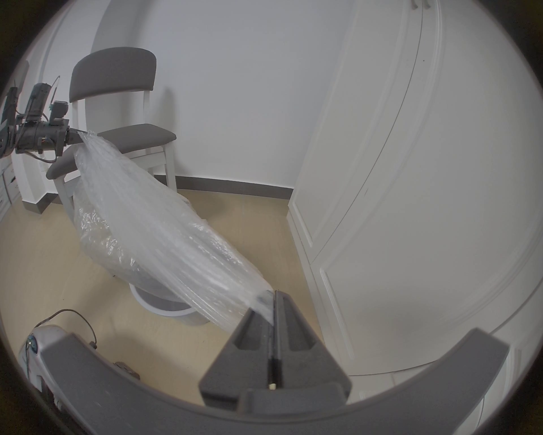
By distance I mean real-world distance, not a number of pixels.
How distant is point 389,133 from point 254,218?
0.710 m

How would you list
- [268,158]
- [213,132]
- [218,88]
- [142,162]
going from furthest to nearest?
[268,158] > [213,132] > [218,88] > [142,162]

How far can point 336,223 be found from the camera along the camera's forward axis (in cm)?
42.2

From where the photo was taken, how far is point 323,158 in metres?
0.512

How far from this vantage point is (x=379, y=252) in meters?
0.270

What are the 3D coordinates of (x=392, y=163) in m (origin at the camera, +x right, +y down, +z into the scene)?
(0.260, -0.117, 0.243)

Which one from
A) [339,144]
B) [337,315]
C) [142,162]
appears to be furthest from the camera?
[339,144]

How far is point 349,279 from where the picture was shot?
345 mm

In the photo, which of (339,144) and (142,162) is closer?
(142,162)

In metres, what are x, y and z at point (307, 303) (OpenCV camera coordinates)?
(0.143, 0.334, 0.510)

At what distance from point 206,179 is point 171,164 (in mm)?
486

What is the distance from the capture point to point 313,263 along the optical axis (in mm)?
524

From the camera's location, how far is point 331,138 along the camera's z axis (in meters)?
0.465

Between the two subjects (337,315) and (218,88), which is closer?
(337,315)

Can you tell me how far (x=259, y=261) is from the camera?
616 mm

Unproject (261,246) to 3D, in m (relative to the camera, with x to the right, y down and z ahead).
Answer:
(-0.047, 0.135, 0.680)

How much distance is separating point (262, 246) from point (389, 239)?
0.528 metres

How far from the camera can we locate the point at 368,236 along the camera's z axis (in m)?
0.304

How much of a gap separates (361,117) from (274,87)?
0.525m

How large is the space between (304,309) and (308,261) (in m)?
0.193

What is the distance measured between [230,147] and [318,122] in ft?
1.608

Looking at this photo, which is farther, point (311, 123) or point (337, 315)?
point (311, 123)

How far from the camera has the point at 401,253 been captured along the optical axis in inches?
8.57
